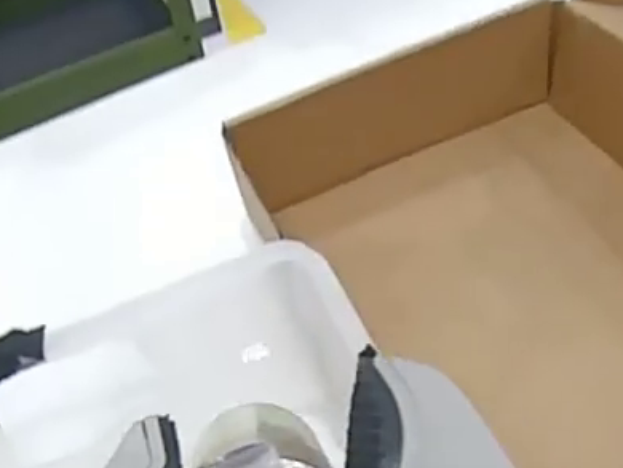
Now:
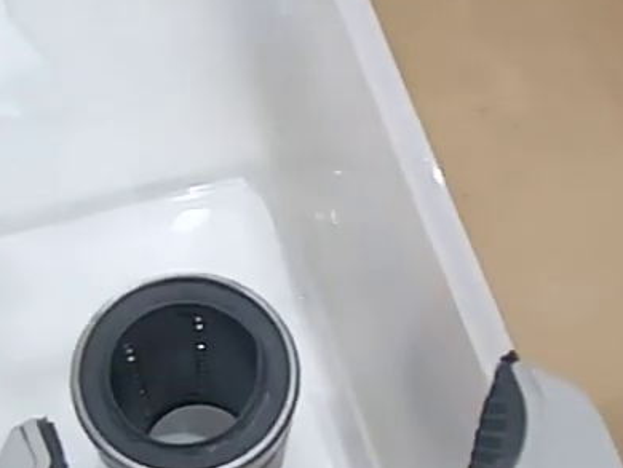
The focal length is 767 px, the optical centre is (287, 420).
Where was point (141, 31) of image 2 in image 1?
[218, 337]
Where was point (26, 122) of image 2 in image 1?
[156, 406]
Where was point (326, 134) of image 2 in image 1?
[344, 375]
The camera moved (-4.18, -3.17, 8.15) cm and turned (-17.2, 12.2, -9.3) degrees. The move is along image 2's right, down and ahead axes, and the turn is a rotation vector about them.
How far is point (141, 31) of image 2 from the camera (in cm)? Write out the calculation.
Same point in image 1: (218, 337)
Lens distortion: small
With the camera's turn undone = (218, 337) rotated by (17.2, -12.2, 9.3) degrees = (70, 53)
Shift in x = 70 - 141 = -71 px
Pixels from centre = 70 - 287 = -217 px
Depth = (focal length * move right - pixels from centre * move ahead) / shift = (767 * (-4.18) - (-217) * 8.15) / (-71) = (-3206.06 - (-1768.55)) / (-71) = -1437.51 / (-71) = 20.2 cm
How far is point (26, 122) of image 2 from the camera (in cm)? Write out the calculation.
Same point in image 1: (156, 406)
Lens distortion: small
With the camera's turn undone = (156, 406) rotated by (17.2, -12.2, 9.3) degrees = (-10, 120)
Shift in x = -10 - 26 = -36 px
Pixels from centre = -10 - 287 = -297 px
Depth = (focal length * move right - pixels from centre * move ahead) / shift = (767 * (-4.18) - (-297) * 8.15) / (-36) = (-3206.06 - (-2420.55)) / (-36) = -785.51 / (-36) = 21.8 cm
